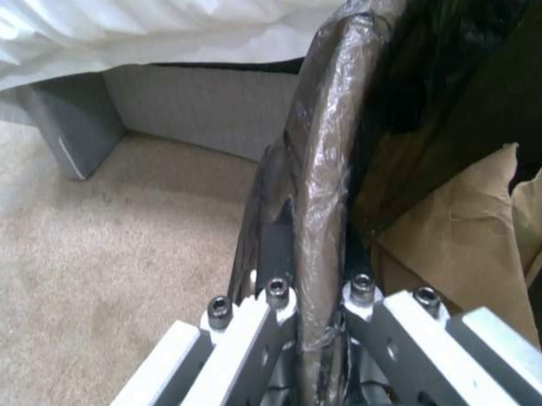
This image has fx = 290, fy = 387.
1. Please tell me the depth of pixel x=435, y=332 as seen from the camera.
0.075 m
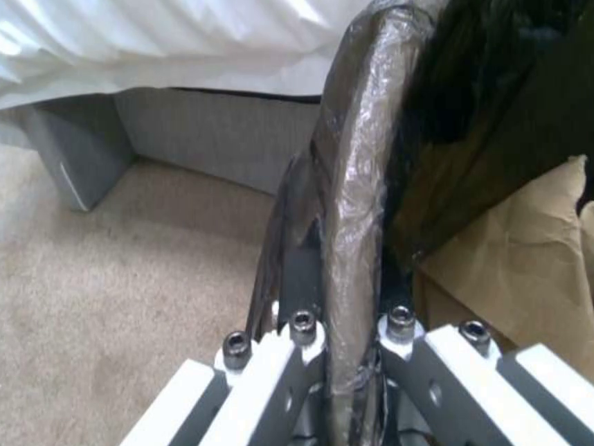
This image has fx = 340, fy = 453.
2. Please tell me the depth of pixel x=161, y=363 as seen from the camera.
0.449 m
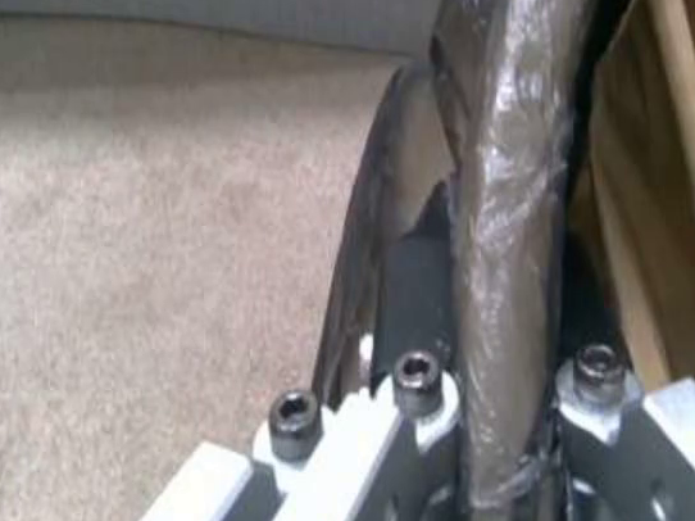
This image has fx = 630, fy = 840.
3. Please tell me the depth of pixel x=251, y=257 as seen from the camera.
0.541 m
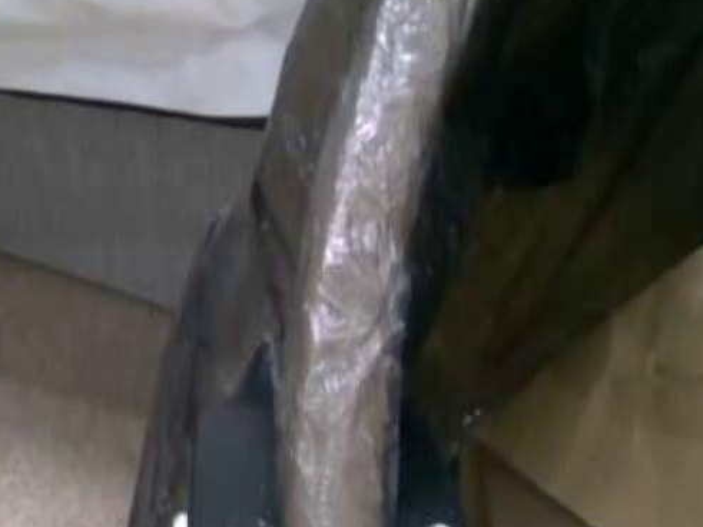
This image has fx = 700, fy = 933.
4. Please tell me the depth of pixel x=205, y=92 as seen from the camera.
0.350 m
